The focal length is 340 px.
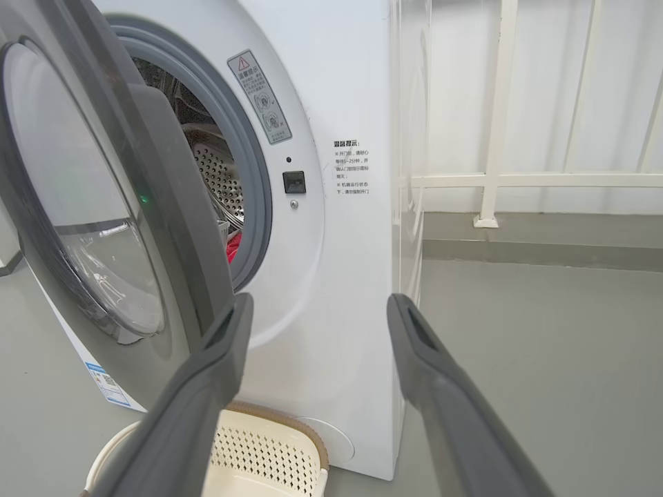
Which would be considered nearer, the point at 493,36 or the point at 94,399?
the point at 94,399

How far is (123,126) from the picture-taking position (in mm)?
158

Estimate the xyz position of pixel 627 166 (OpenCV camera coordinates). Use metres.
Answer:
(0.924, -0.255, 1.114)

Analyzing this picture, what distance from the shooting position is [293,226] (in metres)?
0.37

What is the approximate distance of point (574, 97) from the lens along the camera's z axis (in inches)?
43.34

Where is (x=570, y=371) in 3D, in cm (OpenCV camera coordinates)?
(48.4, 25.0, 69.1)

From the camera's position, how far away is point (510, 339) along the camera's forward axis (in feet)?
2.60

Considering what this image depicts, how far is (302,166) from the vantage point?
0.34 metres

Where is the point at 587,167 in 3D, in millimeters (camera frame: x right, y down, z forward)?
(825, -261, 1155)

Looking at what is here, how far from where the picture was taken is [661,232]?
1.06 metres

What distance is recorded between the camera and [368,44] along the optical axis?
0.864 feet

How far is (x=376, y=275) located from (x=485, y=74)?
107.0 cm

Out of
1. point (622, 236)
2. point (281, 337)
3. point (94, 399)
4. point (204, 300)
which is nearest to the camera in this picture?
point (204, 300)

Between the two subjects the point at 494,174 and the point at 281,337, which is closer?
the point at 281,337

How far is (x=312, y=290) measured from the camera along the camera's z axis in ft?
1.23

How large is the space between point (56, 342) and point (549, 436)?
49.05 inches

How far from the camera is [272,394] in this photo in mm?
477

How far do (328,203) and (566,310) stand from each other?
0.84 meters

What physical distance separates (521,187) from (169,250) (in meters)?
1.26

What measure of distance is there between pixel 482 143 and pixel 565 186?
295 mm

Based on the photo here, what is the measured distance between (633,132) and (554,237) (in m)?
0.38

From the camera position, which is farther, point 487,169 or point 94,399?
point 487,169

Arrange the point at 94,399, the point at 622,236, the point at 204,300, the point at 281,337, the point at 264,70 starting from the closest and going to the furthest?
the point at 204,300 < the point at 264,70 < the point at 281,337 < the point at 94,399 < the point at 622,236
